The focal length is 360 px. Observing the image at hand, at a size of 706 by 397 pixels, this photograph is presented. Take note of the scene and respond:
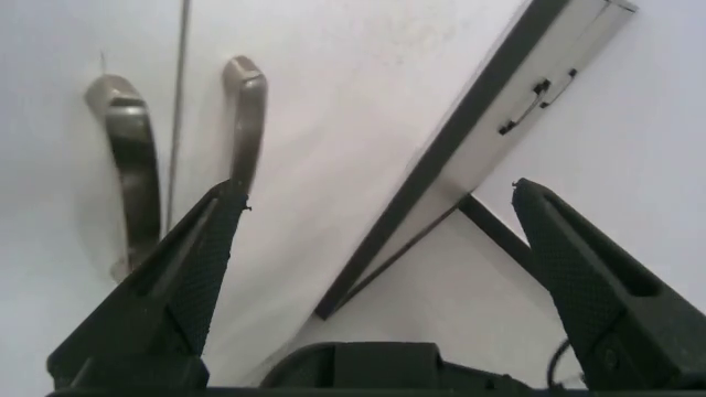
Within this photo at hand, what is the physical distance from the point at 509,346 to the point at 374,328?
18.08 inches

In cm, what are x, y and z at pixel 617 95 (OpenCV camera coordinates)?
(71.4, -28.8, 95.0)

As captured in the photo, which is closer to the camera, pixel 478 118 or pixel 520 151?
pixel 478 118

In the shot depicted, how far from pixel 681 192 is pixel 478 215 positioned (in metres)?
0.57

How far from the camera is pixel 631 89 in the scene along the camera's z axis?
92.8cm

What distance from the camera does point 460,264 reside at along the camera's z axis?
1.20 meters

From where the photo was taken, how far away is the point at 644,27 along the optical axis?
866 millimetres

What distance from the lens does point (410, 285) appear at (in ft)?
3.44

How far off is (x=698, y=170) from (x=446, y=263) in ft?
2.31

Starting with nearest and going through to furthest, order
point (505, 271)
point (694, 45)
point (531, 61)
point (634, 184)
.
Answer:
point (531, 61) < point (694, 45) < point (634, 184) < point (505, 271)

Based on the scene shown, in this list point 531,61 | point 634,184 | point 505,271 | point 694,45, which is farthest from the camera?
point 505,271

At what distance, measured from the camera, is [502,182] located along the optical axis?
1.23m

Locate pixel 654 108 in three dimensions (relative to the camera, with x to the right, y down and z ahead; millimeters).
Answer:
(789, -244, 919)

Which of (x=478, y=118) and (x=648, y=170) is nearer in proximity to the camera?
(x=478, y=118)

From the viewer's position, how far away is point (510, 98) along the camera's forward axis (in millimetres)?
549

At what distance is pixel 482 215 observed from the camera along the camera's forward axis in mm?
1320

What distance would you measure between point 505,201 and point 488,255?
0.679 feet

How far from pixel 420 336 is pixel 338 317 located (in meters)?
0.24

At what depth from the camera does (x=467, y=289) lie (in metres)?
1.14

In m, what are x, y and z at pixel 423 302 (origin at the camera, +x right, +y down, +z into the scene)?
(0.206, 0.288, 1.029)

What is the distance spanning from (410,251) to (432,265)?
0.08 m

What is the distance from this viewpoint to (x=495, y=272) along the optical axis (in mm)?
1253

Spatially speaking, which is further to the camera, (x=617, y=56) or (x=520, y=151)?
(x=520, y=151)
